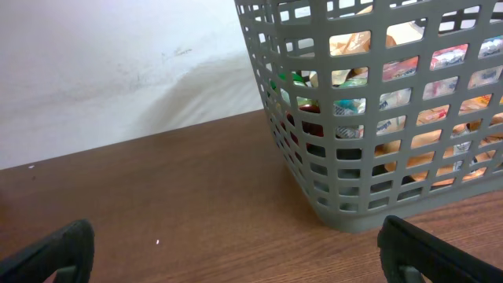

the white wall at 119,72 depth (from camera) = 0.55 metres
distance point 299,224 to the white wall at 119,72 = 0.49 metres
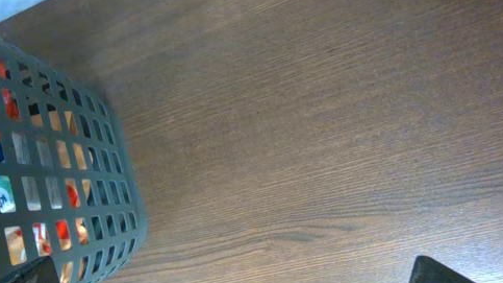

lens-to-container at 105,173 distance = 0.35 metres
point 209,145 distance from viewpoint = 0.41 metres
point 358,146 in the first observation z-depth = 0.21 metres
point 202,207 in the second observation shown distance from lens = 0.40 metres
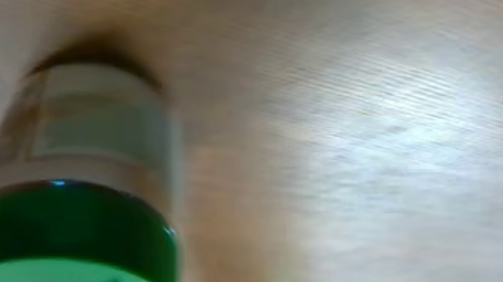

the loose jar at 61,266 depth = 0.12 metres
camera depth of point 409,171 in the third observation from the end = 0.23 metres
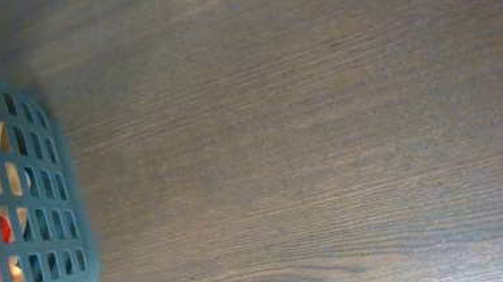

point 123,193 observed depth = 0.41 metres
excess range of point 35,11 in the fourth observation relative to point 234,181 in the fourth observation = 0.07 metres
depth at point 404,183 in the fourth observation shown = 0.37 metres
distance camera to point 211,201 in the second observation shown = 0.40 metres
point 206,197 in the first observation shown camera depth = 0.38 metres
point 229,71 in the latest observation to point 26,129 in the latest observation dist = 0.19 metres
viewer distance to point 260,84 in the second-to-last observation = 0.19 metres
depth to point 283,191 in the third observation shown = 0.24 metres
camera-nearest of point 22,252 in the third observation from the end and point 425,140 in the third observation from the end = Point 22,252 in the third observation from the end
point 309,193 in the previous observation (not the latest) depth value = 0.24 metres
